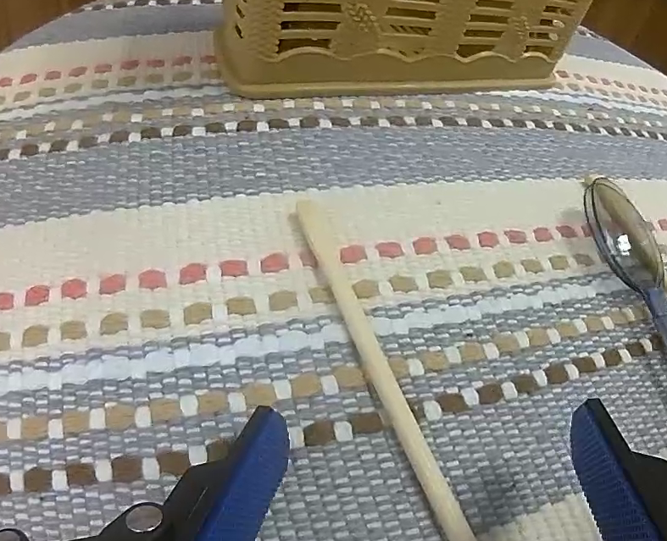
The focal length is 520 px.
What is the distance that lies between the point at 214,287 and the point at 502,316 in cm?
9.2

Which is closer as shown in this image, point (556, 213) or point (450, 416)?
point (450, 416)

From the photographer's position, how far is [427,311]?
0.161m

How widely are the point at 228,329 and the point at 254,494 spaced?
0.186 feet

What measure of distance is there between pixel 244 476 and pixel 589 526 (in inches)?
3.86

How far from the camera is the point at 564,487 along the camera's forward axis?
5.08 inches

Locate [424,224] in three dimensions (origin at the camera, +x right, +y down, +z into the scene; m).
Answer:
(0.032, -0.016, 0.183)

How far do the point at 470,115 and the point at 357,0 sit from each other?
0.080m

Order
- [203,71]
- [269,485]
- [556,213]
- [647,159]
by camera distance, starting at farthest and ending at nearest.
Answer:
[647,159], [203,71], [556,213], [269,485]

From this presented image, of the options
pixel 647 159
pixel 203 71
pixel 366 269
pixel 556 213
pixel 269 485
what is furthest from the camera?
pixel 647 159

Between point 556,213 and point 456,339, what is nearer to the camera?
point 456,339

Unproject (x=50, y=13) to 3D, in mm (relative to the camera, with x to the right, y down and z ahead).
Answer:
(-216, -183, 308)

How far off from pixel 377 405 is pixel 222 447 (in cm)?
4.4

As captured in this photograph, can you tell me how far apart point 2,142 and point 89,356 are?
0.110 metres

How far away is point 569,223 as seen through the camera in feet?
0.649

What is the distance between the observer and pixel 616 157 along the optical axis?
0.782 ft

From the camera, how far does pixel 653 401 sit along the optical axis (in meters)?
0.150

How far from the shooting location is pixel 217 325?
147mm

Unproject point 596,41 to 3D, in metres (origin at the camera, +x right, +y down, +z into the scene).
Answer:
(0.196, -0.183, 0.340)

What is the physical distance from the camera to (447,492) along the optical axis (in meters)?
0.121

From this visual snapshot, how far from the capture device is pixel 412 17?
204mm

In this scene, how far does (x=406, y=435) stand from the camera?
0.130 meters

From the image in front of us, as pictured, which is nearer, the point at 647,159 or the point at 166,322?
the point at 166,322
